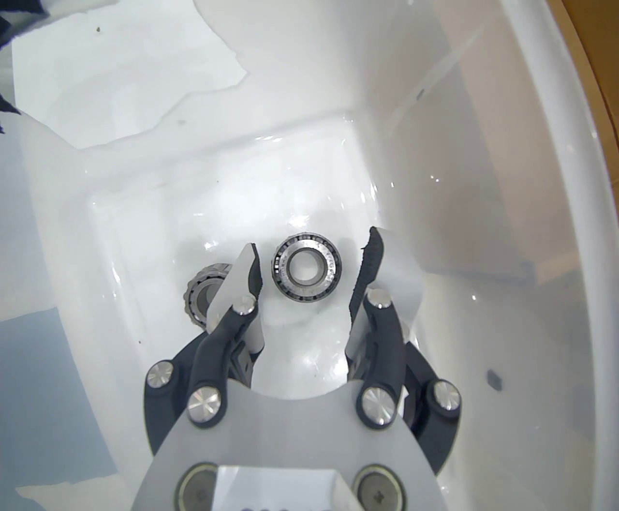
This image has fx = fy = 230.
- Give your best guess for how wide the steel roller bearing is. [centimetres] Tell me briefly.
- Close to 3.8 cm.
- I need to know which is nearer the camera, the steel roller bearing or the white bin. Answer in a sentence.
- It looks like the white bin is nearer.
